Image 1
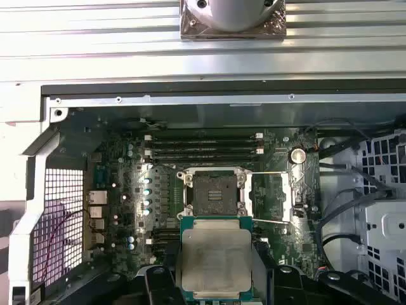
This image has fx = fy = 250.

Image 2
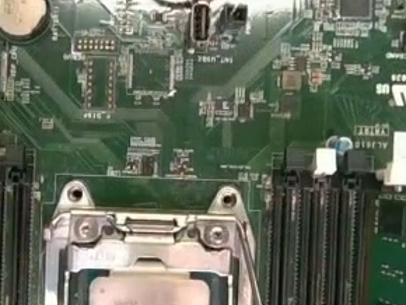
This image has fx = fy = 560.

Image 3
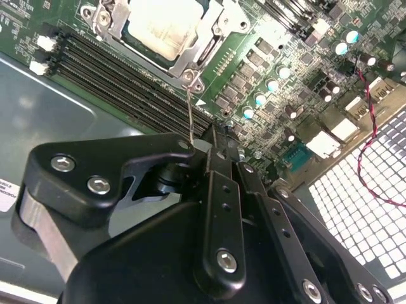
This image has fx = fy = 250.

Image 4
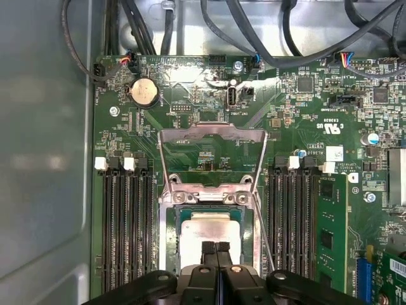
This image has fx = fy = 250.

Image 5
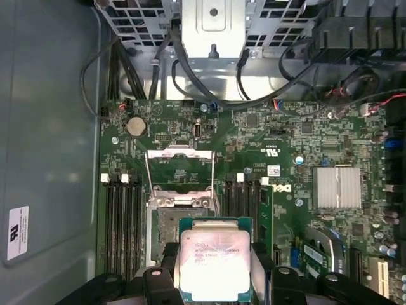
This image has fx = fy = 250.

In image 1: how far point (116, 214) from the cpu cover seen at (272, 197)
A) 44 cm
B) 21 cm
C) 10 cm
B
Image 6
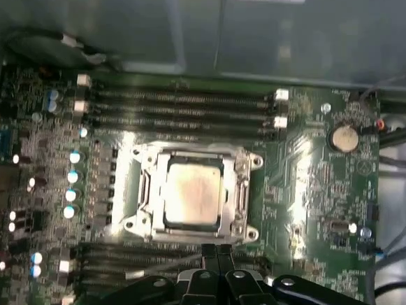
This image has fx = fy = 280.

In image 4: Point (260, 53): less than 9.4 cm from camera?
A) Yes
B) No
B
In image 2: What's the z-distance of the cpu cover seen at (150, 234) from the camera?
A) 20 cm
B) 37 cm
A
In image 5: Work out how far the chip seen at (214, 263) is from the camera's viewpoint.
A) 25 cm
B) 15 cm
B
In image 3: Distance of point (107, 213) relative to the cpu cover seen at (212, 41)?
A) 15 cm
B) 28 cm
A
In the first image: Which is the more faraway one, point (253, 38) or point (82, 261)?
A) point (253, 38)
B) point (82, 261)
A
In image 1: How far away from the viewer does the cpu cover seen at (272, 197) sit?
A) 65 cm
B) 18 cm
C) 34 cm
C
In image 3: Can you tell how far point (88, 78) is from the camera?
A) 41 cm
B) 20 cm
B
